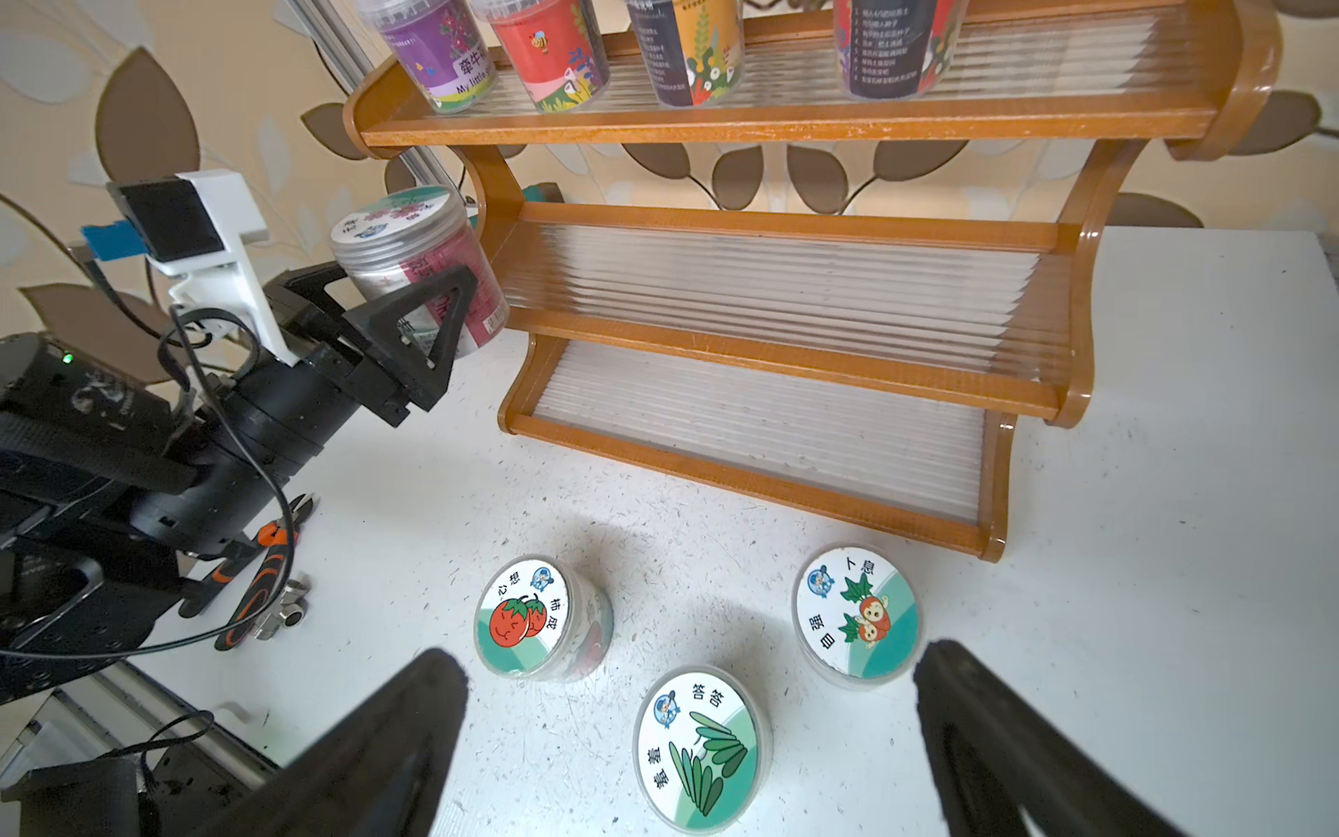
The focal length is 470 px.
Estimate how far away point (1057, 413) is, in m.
0.265
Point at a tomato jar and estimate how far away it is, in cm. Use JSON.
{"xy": [546, 614], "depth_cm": 35.0}
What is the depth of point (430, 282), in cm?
29.5
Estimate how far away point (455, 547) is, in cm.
49.7
